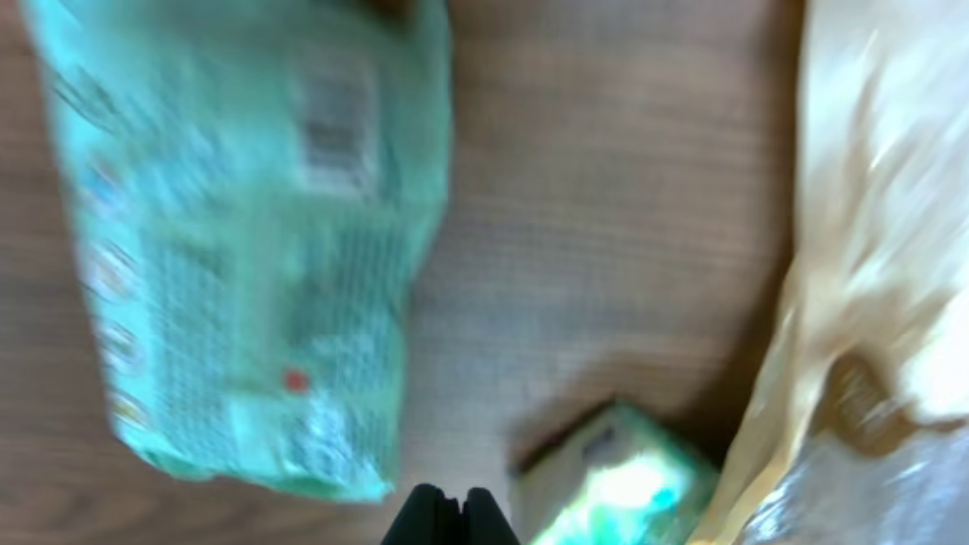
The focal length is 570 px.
Query: What's the distance from my viewpoint to the small green packet at (251, 112)?
[a] 7.1 cm
[b] 4.5 cm
[c] 11.2 cm
Result: [c]
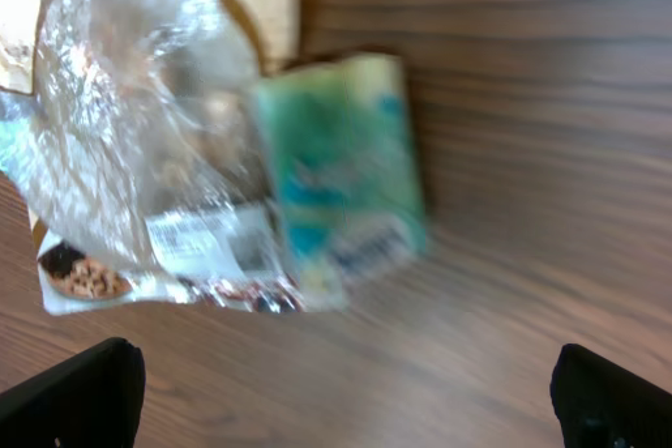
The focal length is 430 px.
Query: What's the distance from my viewpoint to the small green packet at (332, 109)?
[a] 27.4 cm
[b] 13.8 cm
[c] 3.5 cm
[d] 6.9 cm
Result: [b]
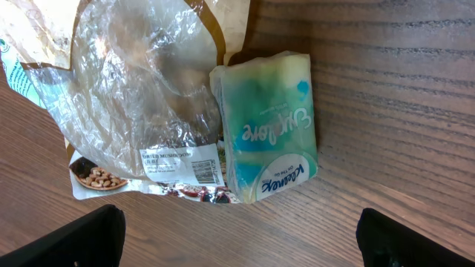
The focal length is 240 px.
Query: What's the distance from my viewpoint to the small green packet at (261, 88)?
[a] 11.7 cm
[b] 26.8 cm
[c] 17.7 cm
Result: [a]
